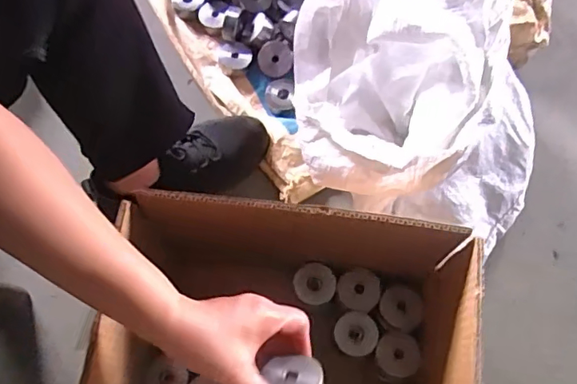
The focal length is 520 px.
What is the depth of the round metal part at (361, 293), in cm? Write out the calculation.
Endpoints: (359, 268), (359, 311)
Physical span: about 4.9 cm
Span in pixels = 311 - 268 = 43 px
Depth = focal length * physical span / span in pixels = 520 * 4.9 / 43 = 59.3 cm
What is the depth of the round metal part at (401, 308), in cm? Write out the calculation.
Endpoints: (401, 285), (401, 331)
Physical span: about 5.1 cm
Span in pixels = 331 - 285 = 46 px
Depth = focal length * physical span / span in pixels = 520 * 5.1 / 46 = 57.7 cm
